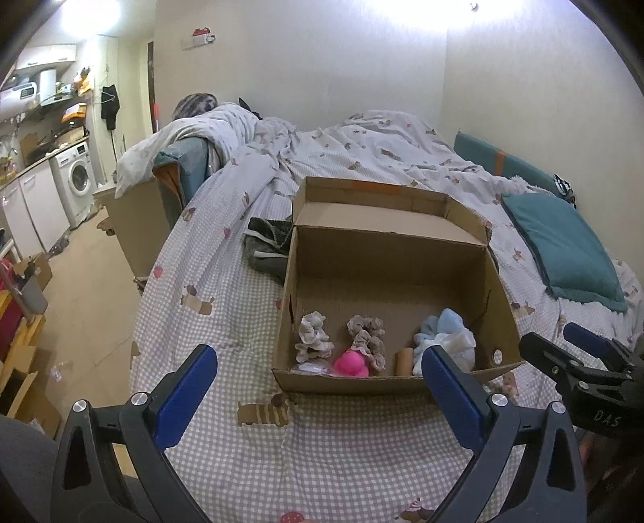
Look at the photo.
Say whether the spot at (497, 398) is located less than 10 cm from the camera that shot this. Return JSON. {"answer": true}
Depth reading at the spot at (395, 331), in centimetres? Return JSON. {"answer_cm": 33.3}
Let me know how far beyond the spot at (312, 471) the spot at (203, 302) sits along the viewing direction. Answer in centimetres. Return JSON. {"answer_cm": 17.8}
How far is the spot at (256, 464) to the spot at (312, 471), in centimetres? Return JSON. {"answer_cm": 5.9}
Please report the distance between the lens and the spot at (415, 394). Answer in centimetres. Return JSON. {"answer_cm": 26.5}
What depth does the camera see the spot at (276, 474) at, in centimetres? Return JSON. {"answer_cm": 18.0}
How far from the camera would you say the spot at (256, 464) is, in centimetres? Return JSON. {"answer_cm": 19.2}
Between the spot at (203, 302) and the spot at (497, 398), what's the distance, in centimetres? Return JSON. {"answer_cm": 38.8}
